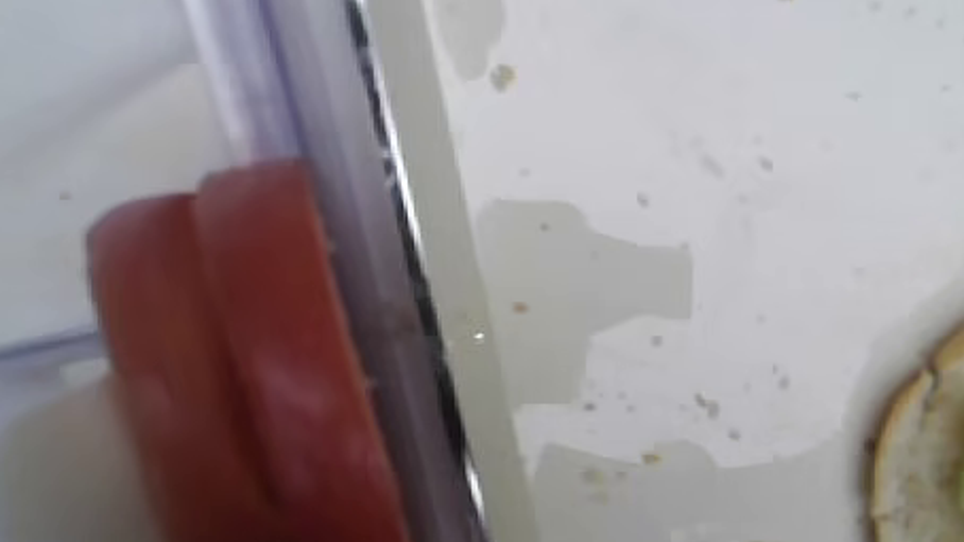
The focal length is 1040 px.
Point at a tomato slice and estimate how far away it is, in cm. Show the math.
Pixel: (272, 283)
Edges: (288, 525), (399, 494)
Span in pixels = √((399 - 288)² + (525 - 494)²) = 115 px
Real span ≈ 1.2 cm
Distance from the camera = focal length × real span / span in pixels = 1040 × 1.2 / 115 = 10.9 cm
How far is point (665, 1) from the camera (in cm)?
15.4
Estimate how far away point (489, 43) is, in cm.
15.4
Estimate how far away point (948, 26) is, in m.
0.159
